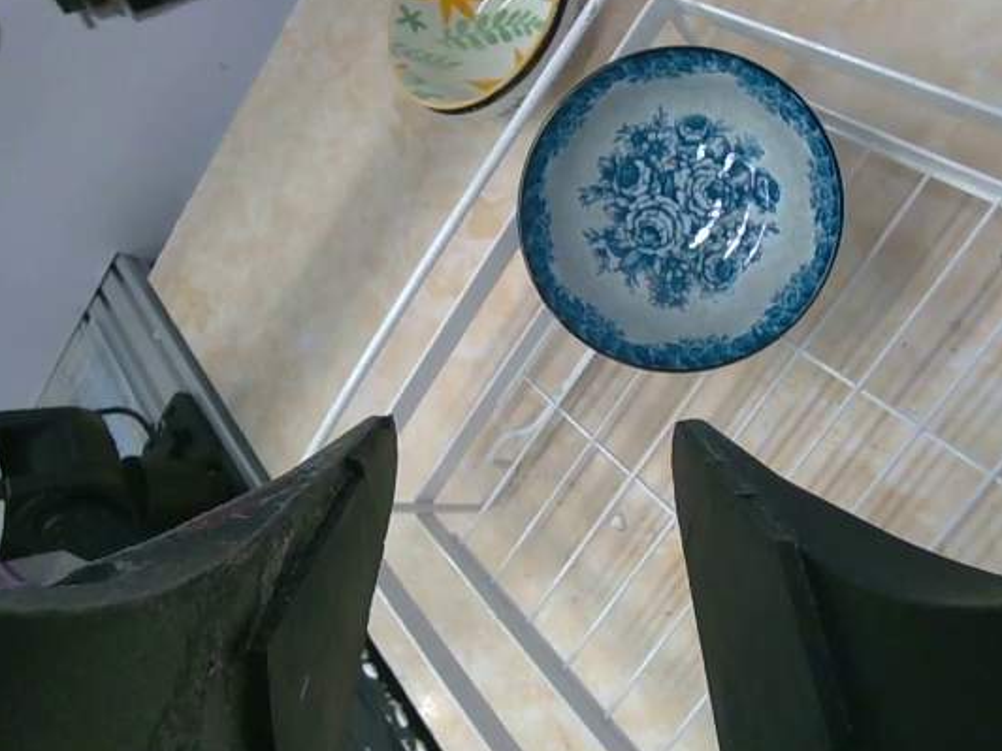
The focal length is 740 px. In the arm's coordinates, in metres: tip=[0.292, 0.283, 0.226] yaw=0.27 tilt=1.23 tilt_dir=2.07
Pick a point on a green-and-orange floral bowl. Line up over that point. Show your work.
Green-and-orange floral bowl: at (484, 6)
Going straight down, the gripper lands at: (806, 489)
Gap right in the image ≈ -0.156 m
Gap up in the image ≈ 0.294 m
Image right, in the arm's axes = (cos(yaw), sin(yaw)) = (cos(0.27), sin(0.27)) = (0.964, 0.267)
Image up, in the arm's axes = (-sin(yaw), cos(yaw)) = (-0.267, 0.964)
Move = gap right · image right + gap up · image up = -0.156 · (0.964, 0.267) + 0.294 · (-0.267, 0.964) = (-0.229, 0.242) m
New position = tip + move = (0.292, 0.283) + (-0.229, 0.242) = (0.063, 0.525) m
Length of the move = √((-0.229)² + 0.242²) = 0.333 m
Already lined up (within 0.02 m)? 0.333 ≥ 0.02, so no
